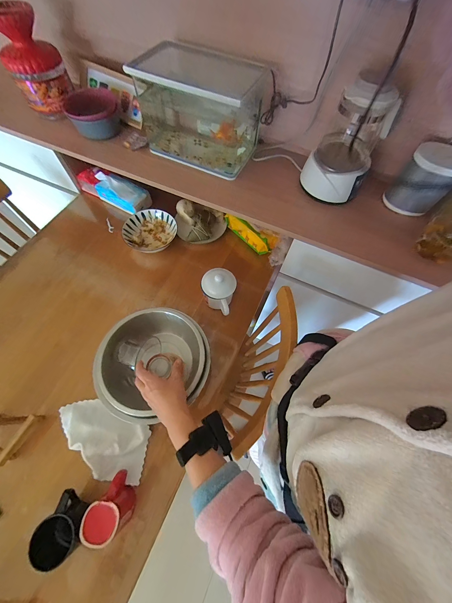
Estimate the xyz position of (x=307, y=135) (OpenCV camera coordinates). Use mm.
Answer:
(240, -486, 667)

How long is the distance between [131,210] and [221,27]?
56.1 centimetres

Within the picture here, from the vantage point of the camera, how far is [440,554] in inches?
4.94

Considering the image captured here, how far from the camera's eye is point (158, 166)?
2.288 feet

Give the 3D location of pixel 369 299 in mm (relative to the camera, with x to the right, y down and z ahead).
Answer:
(440, -6, 704)

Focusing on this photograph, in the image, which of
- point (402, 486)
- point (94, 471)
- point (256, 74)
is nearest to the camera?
point (402, 486)

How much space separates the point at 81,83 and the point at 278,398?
1.185 m

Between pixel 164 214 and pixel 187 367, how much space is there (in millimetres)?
510

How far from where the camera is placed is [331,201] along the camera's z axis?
0.636 meters

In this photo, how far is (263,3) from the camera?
0.525 m

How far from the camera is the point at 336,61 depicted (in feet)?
1.765

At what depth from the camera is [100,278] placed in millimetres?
747

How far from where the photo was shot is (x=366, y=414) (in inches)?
7.33

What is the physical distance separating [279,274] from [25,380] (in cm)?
78.4

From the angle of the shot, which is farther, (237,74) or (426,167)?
(237,74)

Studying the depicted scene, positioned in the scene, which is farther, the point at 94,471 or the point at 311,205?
the point at 311,205

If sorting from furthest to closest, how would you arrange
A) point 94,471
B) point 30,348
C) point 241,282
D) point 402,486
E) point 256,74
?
point 241,282 → point 30,348 → point 256,74 → point 94,471 → point 402,486

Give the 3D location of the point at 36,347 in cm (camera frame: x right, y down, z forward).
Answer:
(-51.7, 12.6, 65.4)

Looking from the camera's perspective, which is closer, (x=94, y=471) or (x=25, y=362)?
(x=94, y=471)

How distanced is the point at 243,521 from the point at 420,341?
298mm

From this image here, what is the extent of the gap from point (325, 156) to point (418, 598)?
31.37 inches

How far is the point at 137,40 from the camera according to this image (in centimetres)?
73.8

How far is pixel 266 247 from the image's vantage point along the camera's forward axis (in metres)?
0.737
